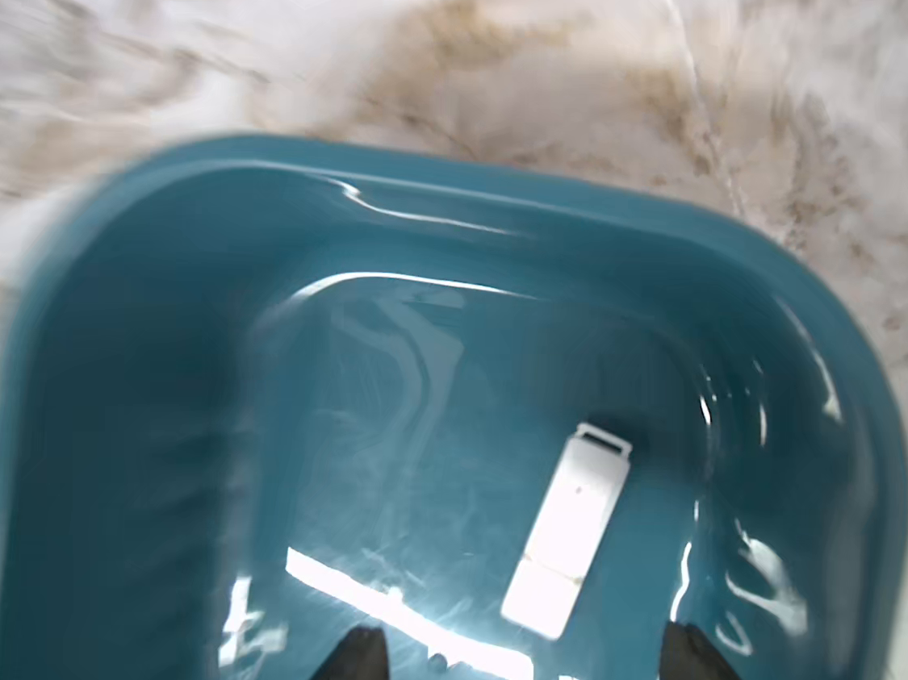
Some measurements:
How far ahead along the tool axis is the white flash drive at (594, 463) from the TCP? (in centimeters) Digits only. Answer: 5.6
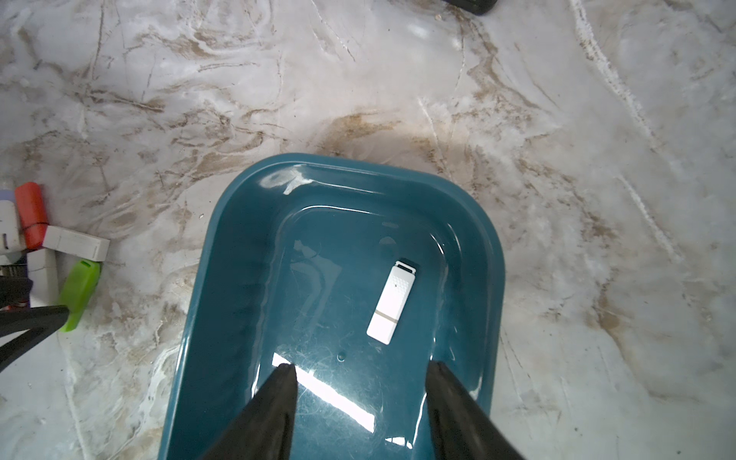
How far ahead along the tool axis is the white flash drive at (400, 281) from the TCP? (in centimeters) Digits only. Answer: 9.0
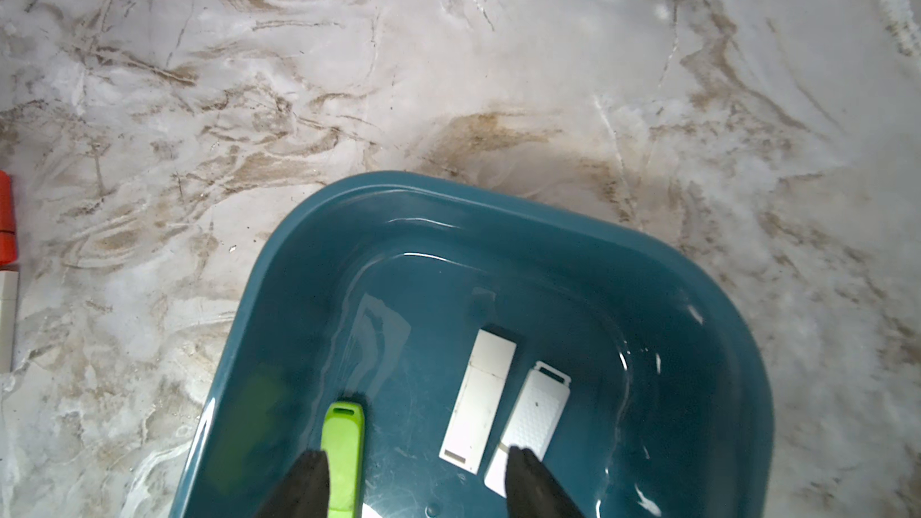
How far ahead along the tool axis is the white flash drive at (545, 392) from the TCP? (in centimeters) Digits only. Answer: 6.0
